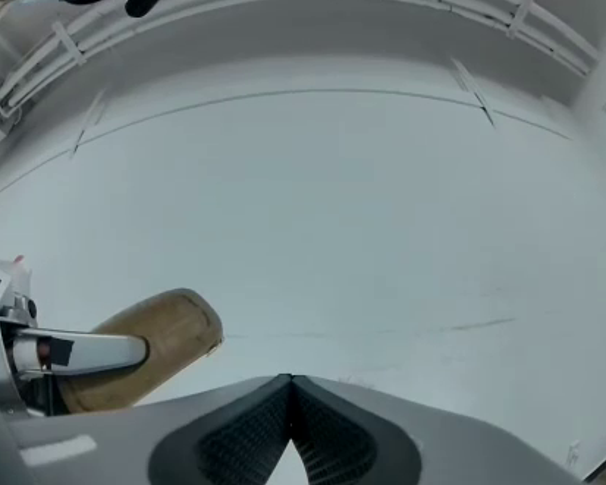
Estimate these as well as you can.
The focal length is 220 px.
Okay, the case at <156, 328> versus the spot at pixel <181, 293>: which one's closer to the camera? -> case at <156, 328>
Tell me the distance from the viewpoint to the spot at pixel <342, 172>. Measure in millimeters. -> 787
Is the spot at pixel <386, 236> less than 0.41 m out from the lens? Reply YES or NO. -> NO
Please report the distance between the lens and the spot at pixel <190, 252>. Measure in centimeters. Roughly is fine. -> 70
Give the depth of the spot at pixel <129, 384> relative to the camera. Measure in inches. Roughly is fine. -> 5
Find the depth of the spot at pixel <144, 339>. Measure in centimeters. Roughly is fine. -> 16
